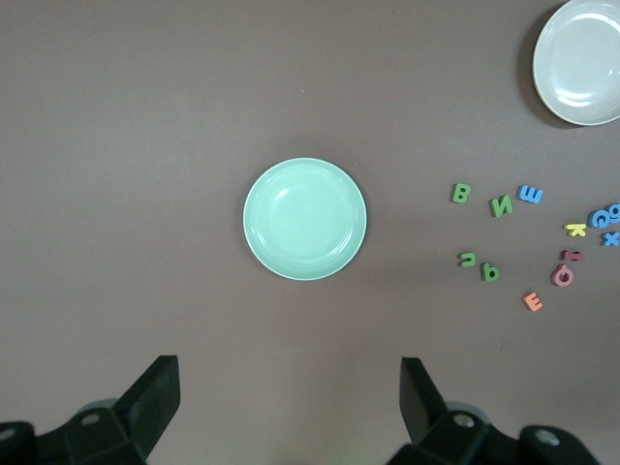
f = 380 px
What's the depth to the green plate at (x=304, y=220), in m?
0.631 m.
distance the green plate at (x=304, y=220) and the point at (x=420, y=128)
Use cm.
24.5 cm.
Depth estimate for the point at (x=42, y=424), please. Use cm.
67.3 cm.
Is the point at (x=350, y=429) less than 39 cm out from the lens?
No.
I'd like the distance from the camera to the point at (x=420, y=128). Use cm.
61.9 cm.
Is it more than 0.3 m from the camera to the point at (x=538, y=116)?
Yes.
